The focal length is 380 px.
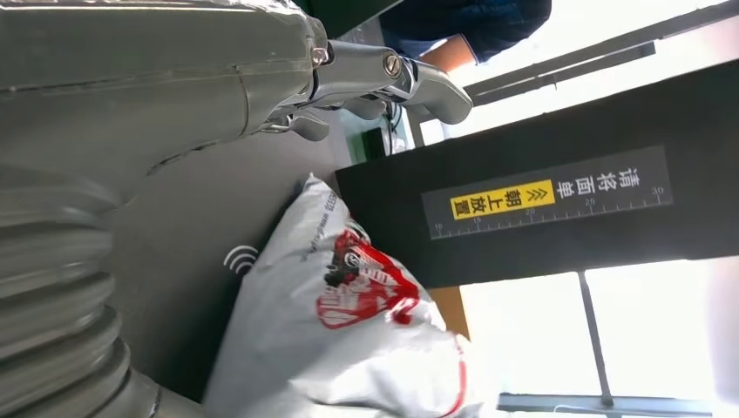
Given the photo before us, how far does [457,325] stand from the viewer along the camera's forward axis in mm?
512

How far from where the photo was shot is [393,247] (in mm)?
430

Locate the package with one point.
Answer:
(349,331)
